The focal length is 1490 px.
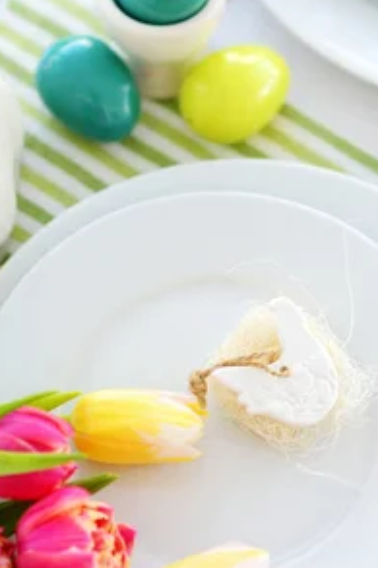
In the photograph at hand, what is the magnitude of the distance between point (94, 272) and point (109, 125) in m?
0.12

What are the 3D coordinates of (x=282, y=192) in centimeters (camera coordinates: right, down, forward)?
(6, -6, 93)

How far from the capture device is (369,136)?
995 mm

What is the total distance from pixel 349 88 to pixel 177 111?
0.12 metres

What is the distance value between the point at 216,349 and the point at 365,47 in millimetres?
252

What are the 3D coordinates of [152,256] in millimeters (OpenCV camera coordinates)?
(-22, -16, 894)

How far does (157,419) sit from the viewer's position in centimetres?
81

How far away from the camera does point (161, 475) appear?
0.84 meters

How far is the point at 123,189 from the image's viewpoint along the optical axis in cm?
93

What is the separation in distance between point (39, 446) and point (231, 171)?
25cm

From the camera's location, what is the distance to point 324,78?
102 cm

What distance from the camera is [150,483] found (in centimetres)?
84

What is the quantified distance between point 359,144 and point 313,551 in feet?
0.99

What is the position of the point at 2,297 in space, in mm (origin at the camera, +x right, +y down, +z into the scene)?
(-112, 8, 898)

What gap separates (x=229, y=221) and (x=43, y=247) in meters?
0.12

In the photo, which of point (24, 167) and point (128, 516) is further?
point (24, 167)

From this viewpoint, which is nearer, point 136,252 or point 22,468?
point 22,468

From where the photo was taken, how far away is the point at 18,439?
0.78 metres

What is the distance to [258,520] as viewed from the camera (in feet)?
2.72

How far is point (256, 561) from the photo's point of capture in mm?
771

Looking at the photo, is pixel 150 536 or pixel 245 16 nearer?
pixel 150 536
